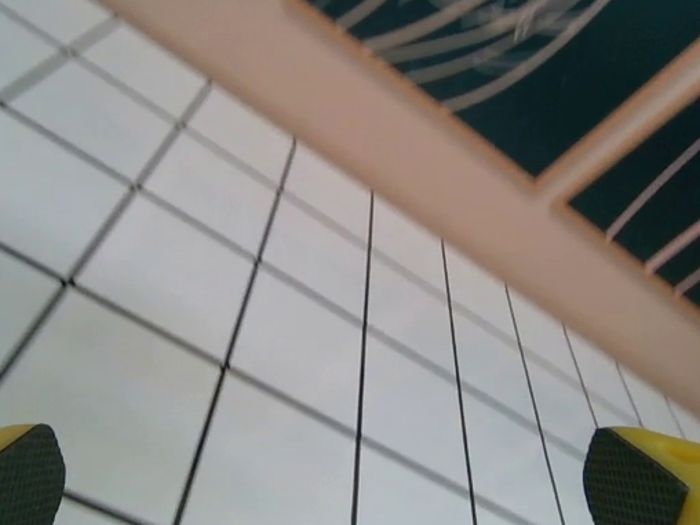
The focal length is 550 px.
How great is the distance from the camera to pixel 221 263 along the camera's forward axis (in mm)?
371

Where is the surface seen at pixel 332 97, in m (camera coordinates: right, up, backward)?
(-0.017, 0.163, -0.534)

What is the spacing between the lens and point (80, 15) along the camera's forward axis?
17.66 inches

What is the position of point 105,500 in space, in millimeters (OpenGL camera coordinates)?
(-107, -104, -232)

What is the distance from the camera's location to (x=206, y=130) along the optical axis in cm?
46.0

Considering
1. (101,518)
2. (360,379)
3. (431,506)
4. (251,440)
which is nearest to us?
(101,518)

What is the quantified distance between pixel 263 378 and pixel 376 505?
10.1 centimetres

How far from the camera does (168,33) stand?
0.50 m

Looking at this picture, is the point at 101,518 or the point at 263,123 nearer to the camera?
the point at 101,518

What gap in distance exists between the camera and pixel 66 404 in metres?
0.25

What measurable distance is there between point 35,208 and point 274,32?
28.9cm

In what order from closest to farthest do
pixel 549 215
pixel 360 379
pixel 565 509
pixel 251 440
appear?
pixel 251 440, pixel 360 379, pixel 565 509, pixel 549 215

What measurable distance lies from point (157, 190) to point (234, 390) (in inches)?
6.14

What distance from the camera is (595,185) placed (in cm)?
58.3

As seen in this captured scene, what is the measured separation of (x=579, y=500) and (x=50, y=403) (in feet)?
1.38

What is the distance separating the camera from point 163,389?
0.28m

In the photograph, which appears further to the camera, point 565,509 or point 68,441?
point 565,509

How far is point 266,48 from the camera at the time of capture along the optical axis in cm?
50.6

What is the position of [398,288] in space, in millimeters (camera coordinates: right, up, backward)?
(43, -23, -496)

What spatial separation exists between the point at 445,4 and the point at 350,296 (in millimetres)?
269

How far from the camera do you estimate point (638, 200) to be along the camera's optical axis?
59.3 centimetres

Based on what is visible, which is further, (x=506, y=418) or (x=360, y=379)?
(x=506, y=418)

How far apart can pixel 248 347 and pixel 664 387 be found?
65.6 cm
